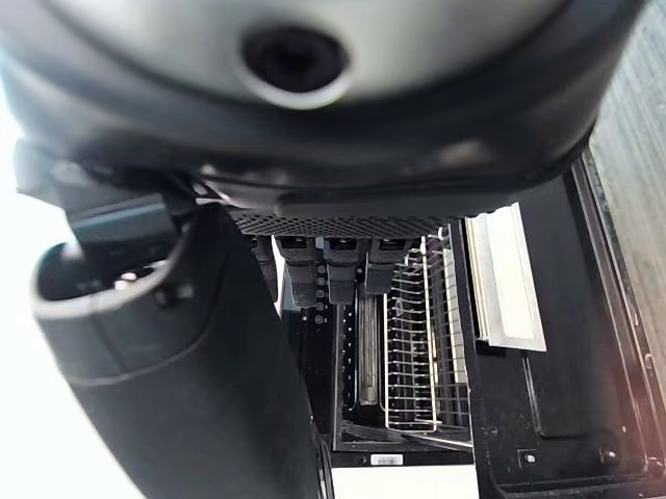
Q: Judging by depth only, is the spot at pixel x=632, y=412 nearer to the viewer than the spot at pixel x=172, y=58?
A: No
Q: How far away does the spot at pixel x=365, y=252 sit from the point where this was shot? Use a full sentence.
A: The camera sees the spot at pixel x=365, y=252 at a depth of 0.148 metres.
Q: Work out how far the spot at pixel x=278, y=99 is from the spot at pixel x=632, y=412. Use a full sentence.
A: The straight-line distance between the spot at pixel x=278, y=99 and the spot at pixel x=632, y=412 is 0.438 metres.
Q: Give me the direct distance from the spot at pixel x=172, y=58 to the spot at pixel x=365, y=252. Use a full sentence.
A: A straight line from the spot at pixel x=172, y=58 to the spot at pixel x=365, y=252 would be 0.116 metres long.
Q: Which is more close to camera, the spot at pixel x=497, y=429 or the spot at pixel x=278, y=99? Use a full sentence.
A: Between the spot at pixel x=497, y=429 and the spot at pixel x=278, y=99, the one that comes first in depth is the spot at pixel x=278, y=99.
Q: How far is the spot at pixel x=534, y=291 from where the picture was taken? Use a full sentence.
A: In this image, the depth of the spot at pixel x=534, y=291 is roughly 0.311 metres.
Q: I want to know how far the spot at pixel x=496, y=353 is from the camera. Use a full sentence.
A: The camera is separated from the spot at pixel x=496, y=353 by 0.282 metres.
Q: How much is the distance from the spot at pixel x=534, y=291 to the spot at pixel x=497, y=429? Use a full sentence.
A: The distance from the spot at pixel x=534, y=291 to the spot at pixel x=497, y=429 is 0.136 metres.
